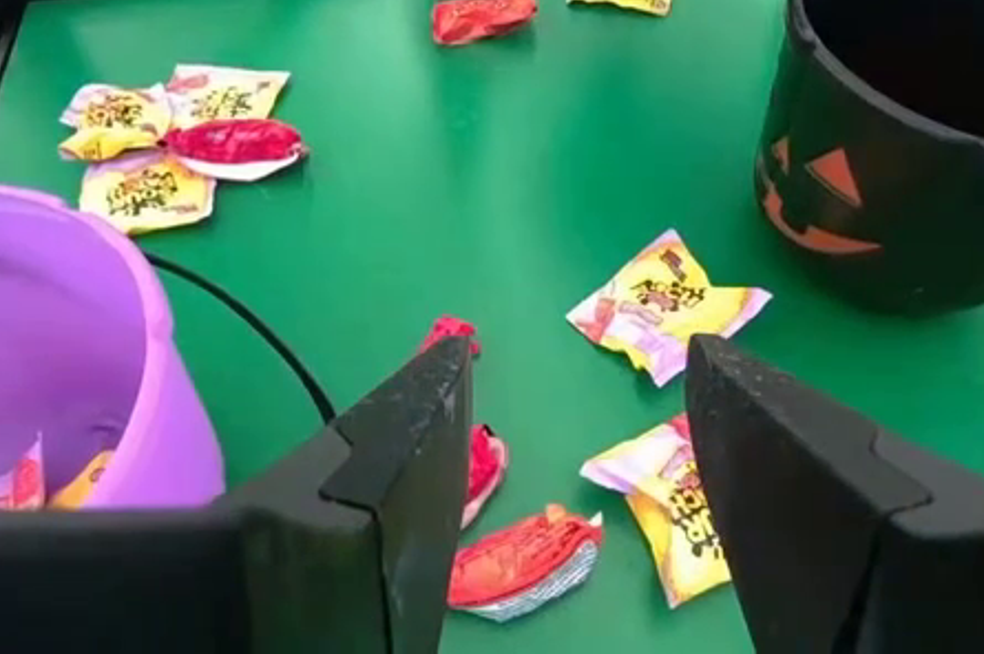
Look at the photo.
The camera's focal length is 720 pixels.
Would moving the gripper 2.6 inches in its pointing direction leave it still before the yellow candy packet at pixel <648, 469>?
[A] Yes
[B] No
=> A
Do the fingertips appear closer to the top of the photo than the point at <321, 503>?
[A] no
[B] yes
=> B
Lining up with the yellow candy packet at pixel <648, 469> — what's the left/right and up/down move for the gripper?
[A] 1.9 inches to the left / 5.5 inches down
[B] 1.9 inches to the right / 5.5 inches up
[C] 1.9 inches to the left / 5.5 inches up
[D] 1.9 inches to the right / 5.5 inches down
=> D
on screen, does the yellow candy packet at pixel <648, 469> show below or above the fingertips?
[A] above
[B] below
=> B
